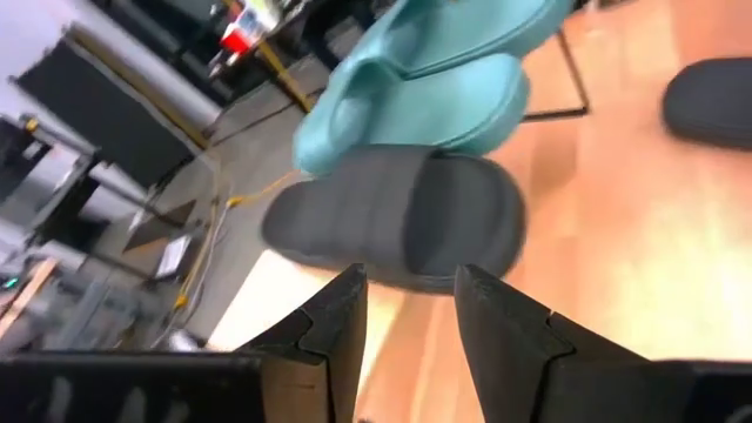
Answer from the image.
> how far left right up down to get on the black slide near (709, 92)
26.3 cm right and 4.5 cm up
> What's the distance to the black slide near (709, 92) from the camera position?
about 31.3 cm
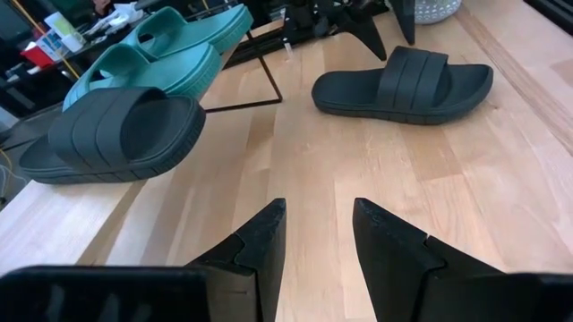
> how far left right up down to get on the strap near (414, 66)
14.6 cm right and 4.7 cm up
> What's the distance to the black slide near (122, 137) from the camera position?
about 22.8 cm
